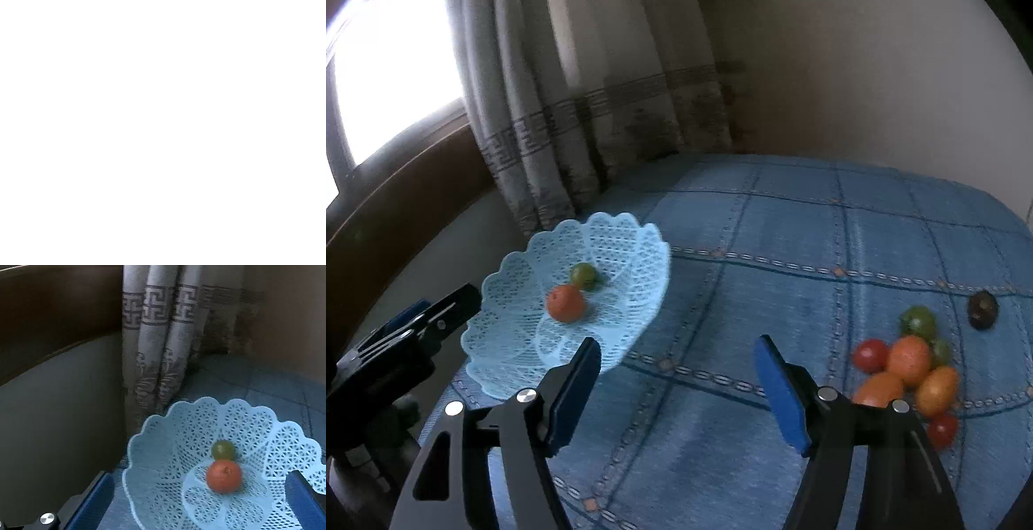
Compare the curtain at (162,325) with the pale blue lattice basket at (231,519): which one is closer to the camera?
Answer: The pale blue lattice basket.
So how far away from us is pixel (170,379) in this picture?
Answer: Estimated at 298mm.
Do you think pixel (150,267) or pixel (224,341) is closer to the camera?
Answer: Going with pixel (150,267).
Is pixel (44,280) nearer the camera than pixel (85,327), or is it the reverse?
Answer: Pixel (44,280) is nearer the lens.
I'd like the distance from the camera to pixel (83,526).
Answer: I'd say 72mm.
